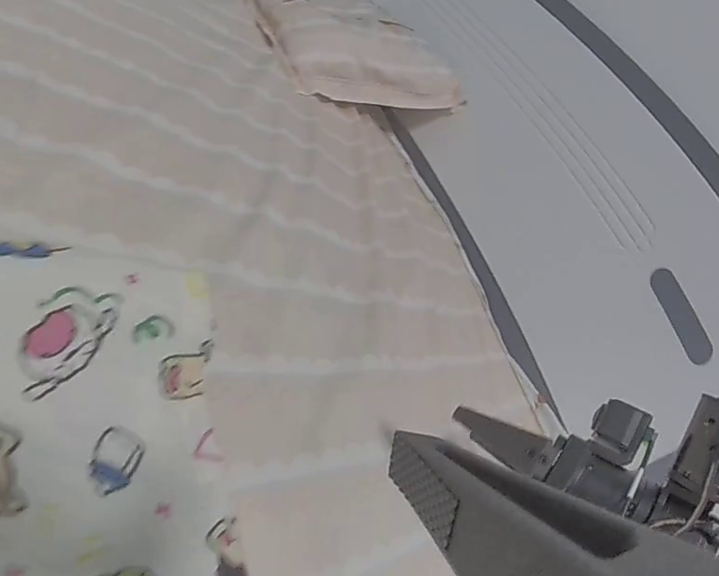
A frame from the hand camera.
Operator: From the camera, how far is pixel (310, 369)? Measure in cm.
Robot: 39.8 cm.
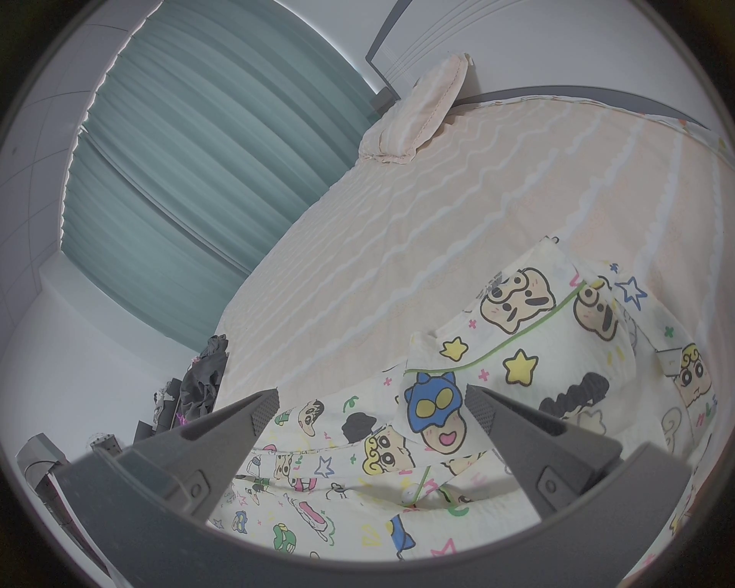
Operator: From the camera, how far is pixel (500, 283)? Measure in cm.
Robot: 13.4 cm.
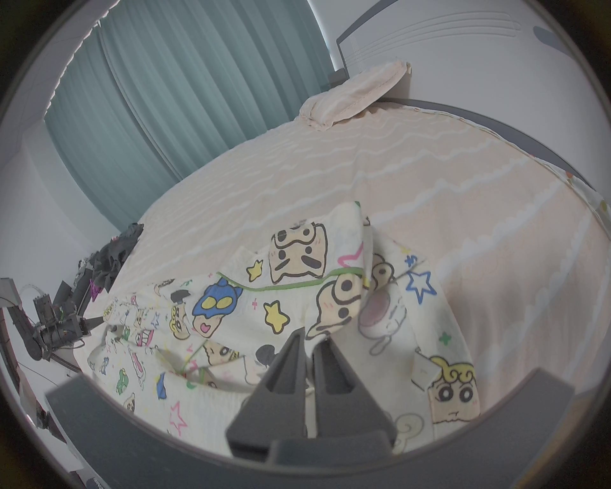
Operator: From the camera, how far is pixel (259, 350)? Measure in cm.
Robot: 9.0 cm.
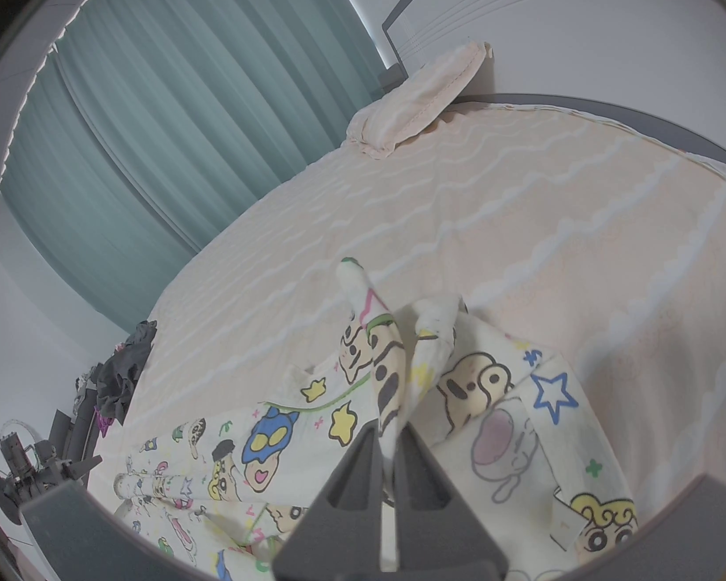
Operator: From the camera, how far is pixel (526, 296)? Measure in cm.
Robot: 12.5 cm.
